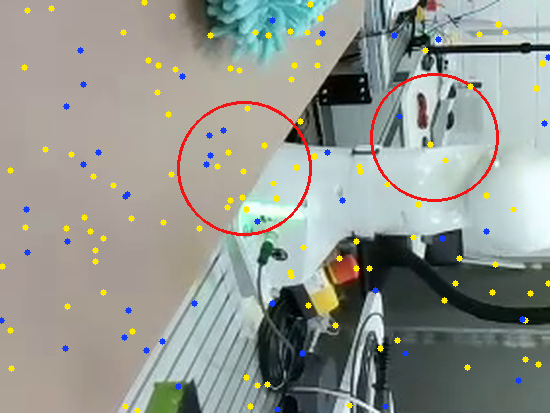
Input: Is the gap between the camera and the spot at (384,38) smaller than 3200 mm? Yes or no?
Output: Yes.
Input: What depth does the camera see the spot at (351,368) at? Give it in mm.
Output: 1112 mm.
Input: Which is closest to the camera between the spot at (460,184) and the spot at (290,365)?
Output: The spot at (460,184).
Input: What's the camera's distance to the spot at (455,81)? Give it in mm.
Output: 3734 mm.
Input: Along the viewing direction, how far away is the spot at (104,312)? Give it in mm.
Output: 358 mm.
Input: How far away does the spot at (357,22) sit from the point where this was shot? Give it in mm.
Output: 889 mm.
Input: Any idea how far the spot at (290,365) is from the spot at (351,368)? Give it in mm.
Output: 129 mm.
